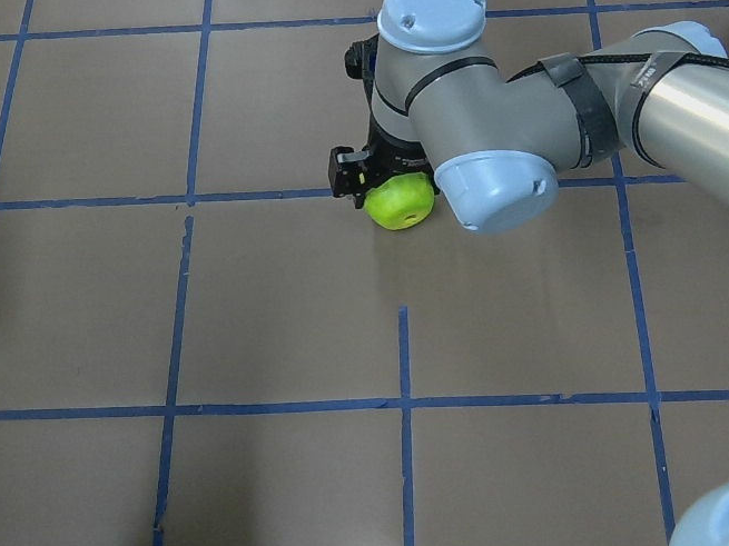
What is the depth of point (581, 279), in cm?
83.1
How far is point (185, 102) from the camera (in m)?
0.95
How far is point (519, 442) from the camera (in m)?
0.77
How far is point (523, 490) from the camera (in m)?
0.75
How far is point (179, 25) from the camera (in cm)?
100.0
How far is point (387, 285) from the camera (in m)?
0.84
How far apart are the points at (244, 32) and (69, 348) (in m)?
0.43
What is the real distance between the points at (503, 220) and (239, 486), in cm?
41.1
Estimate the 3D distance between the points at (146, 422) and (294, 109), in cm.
39.1
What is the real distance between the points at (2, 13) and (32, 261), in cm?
37.0
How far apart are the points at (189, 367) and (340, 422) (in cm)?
16.9
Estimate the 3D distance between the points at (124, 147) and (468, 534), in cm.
58.1
